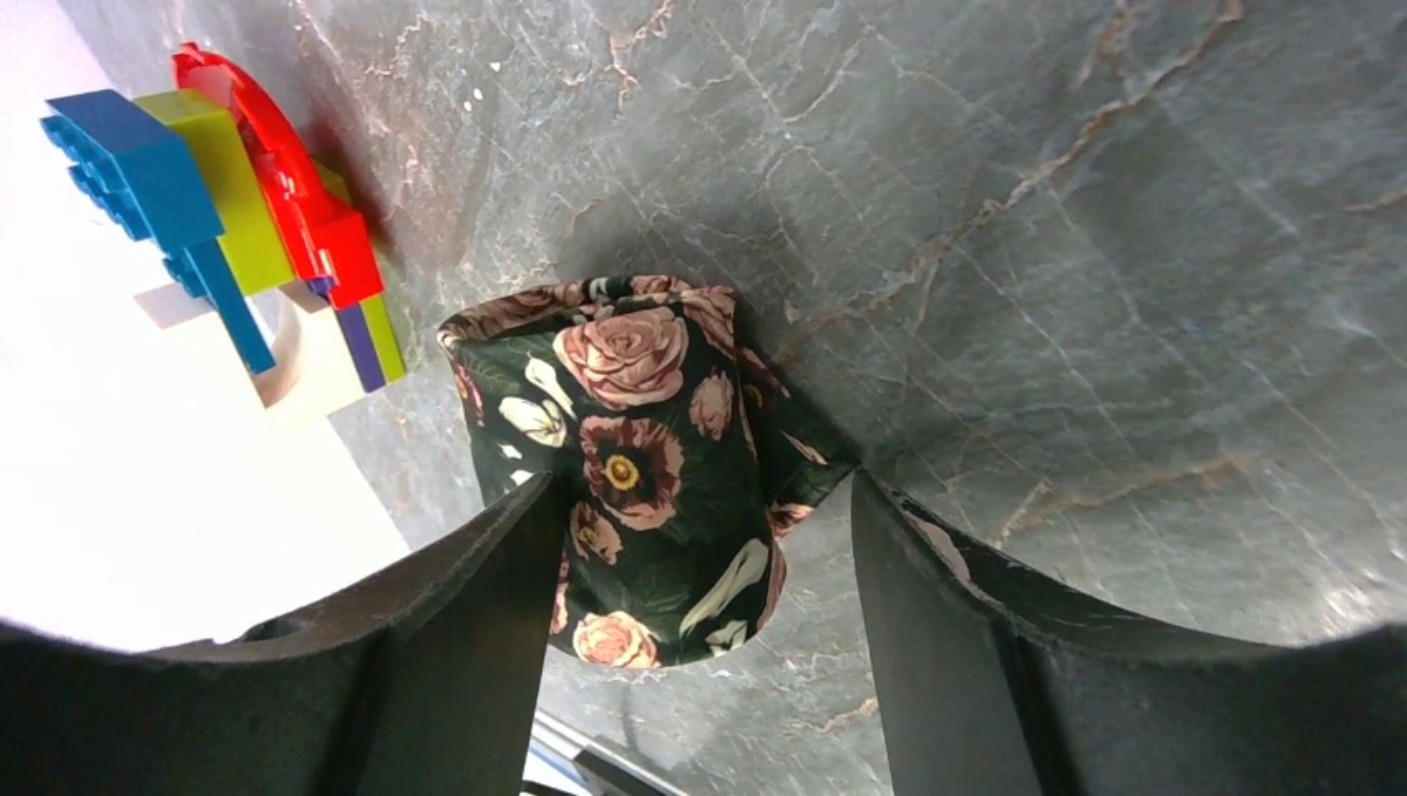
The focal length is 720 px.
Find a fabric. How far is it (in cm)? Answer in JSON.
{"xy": [623, 397], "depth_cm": 13.2}
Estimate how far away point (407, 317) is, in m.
0.293
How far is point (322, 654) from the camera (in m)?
0.061
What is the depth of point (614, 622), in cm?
14.5
